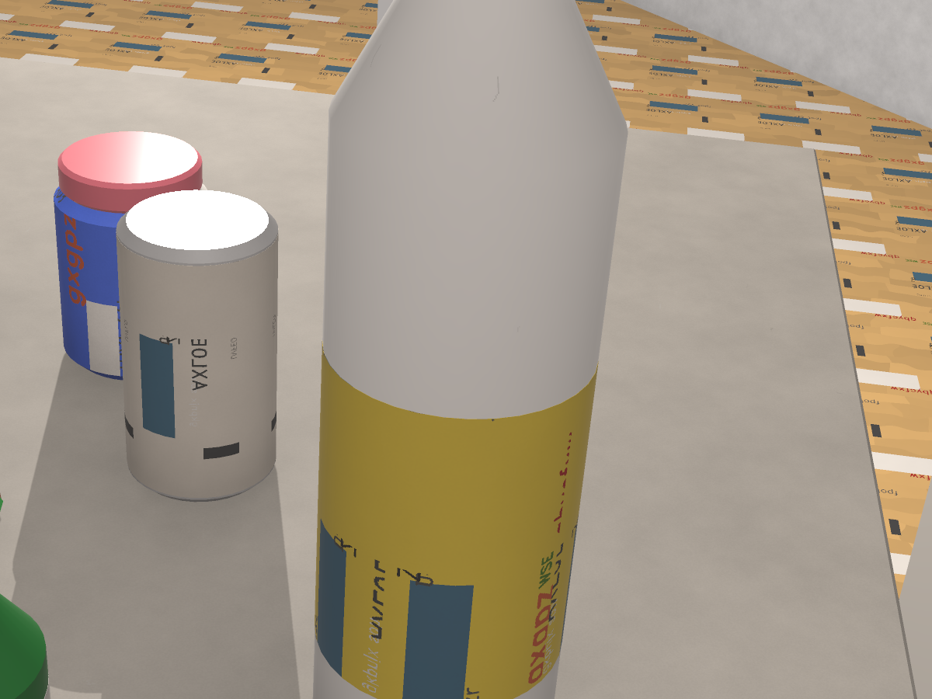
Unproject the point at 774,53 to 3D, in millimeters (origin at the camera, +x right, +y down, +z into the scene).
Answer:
(828, -795, 4132)

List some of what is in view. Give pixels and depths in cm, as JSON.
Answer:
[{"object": "can", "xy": [199, 342], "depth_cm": 62.6}]

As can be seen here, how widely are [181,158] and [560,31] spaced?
0.346 metres

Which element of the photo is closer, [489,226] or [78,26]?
[489,226]

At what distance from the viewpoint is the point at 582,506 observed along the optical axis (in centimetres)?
68.7

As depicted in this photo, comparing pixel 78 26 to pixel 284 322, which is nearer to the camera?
pixel 284 322

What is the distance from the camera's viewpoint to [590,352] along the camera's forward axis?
0.469 metres

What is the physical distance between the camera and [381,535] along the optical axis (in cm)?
48.1

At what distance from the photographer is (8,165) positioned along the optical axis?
0.965 metres

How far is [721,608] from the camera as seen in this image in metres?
0.632

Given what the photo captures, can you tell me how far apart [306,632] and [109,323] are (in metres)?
0.208

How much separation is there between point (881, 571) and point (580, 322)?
27.2 centimetres

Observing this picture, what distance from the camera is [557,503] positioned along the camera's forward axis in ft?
1.598

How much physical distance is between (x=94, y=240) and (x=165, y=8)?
3.641 m

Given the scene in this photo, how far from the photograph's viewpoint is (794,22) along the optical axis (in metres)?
4.051

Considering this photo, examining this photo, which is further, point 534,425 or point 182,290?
point 182,290

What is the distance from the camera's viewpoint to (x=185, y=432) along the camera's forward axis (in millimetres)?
647

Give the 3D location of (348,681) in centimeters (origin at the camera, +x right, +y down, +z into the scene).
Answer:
(-4.0, 11.2, 51.9)
